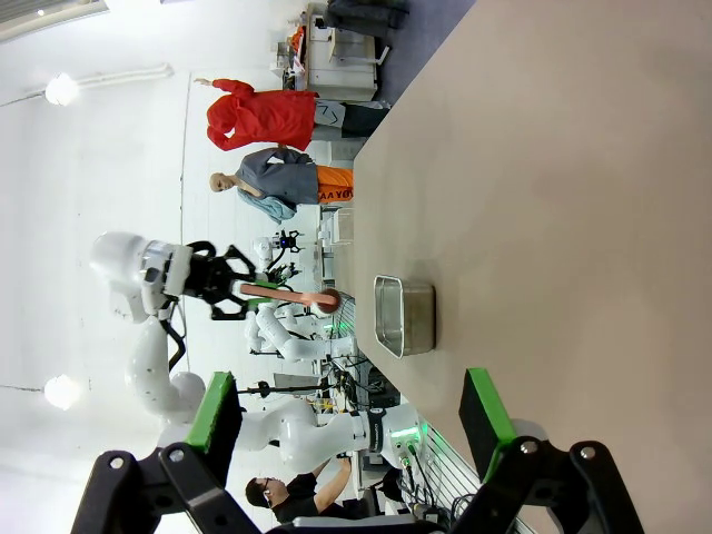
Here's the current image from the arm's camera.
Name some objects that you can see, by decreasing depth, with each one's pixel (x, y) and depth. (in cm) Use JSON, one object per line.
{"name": "white cabinet", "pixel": [339, 66], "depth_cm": 409.4}
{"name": "orange pants", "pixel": [335, 185], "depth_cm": 354.4}
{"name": "mannequin", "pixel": [286, 176], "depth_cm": 338.2}
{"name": "red hooded jacket", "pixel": [243, 117], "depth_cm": 300.1}
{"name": "rectangular metal container", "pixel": [405, 310], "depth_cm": 58.4}

